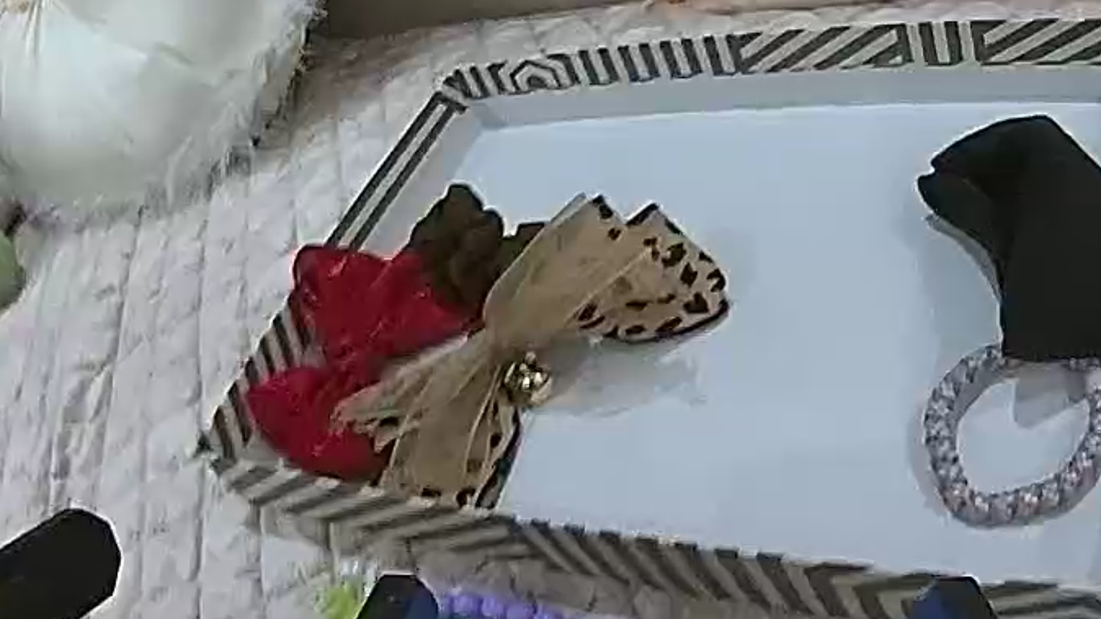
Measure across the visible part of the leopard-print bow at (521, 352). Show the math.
Actual span: about 12.3 cm
Endpoints: (390, 453), (680, 232)
Apparent span = sqrt((680 - 390)^2 + (453 - 232)^2) = 365 px
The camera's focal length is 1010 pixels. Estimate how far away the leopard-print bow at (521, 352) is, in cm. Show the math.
Distance from the camera = focal length * actual span / apparent span = 1010 * 12.3 / 365 = 34.0 cm
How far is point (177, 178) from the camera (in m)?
0.557
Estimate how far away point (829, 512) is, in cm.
28.1
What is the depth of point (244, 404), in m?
0.361
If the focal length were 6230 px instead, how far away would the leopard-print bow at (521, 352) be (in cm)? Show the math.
Distance from the camera = focal length * actual span / apparent span = 6230 * 12.3 / 365 = 209.9 cm
